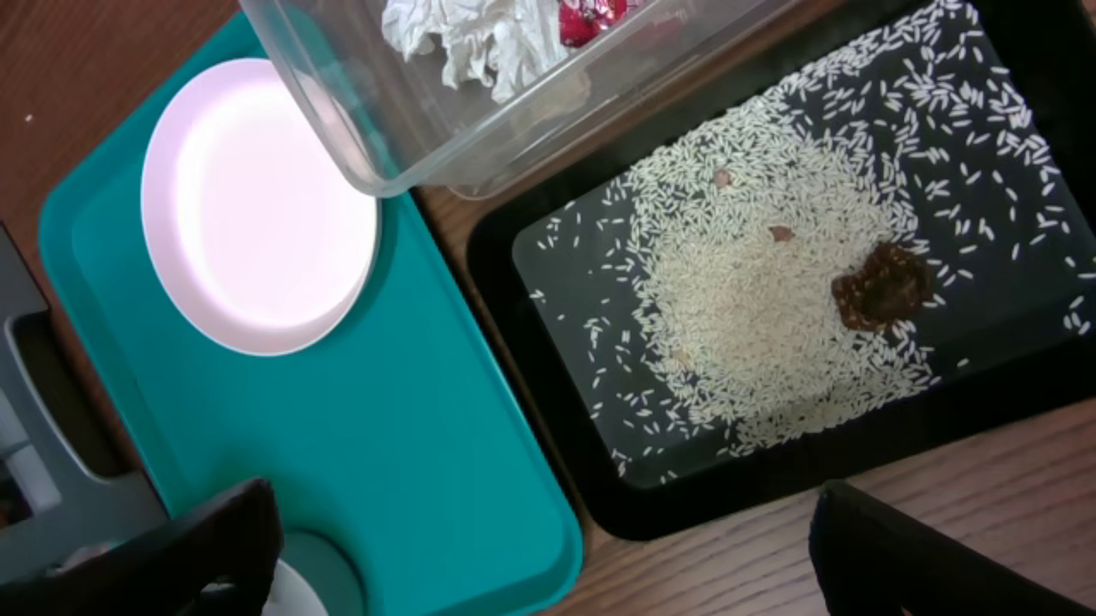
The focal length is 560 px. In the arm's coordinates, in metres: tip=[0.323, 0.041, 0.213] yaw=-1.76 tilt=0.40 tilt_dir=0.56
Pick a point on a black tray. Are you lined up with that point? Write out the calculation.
Black tray: at (1048, 53)
Going straight down, the gripper lands at: (656, 317)
Error right in the picture ≈ 0.163 m
Error up in the picture ≈ 0.124 m
Picture right, in the arm's axes = (cos(yaw), sin(yaw)) = (cos(-1.76), sin(-1.76)) = (-0.188, -0.982)
Picture up, in the arm's axes = (-sin(yaw), cos(yaw)) = (0.982, -0.188)
Move = error right × picture right + error up × picture up = 0.163 × (-0.188, -0.982) + 0.124 × (0.982, -0.188) = (0.091, -0.183) m
New position = tip + move = (0.323, 0.041) + (0.091, -0.183) = (0.414, -0.142) m
Length of the move = √(0.091² + (-0.183)²) = 0.204 m
Lined up (within 0.02 m)? 0.204 ≥ 0.02, so no
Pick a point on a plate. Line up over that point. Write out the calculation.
Plate: at (261, 225)
Going straight down, the gripper lands at: (656, 317)
Error right in the picture ≈ -0.260 m
Error up in the picture ≈ 0.049 m
Picture right, in the arm's axes = (cos(yaw), sin(yaw)) = (cos(-1.76), sin(-1.76)) = (-0.188, -0.982)
Picture up, in the arm's axes = (-sin(yaw), cos(yaw)) = (0.982, -0.188)
Move = error right × picture right + error up × picture up = -0.260 × (-0.188, -0.982) + 0.049 × (0.982, -0.188) = (0.097, 0.246) m
New position = tip + move = (0.323, 0.041) + (0.097, 0.246) = (0.420, 0.287) m
Length of the move = √(0.097² + 0.246²) = 0.264 m
Lined up already (within 0.02 m)? 0.264 ≥ 0.02, so no
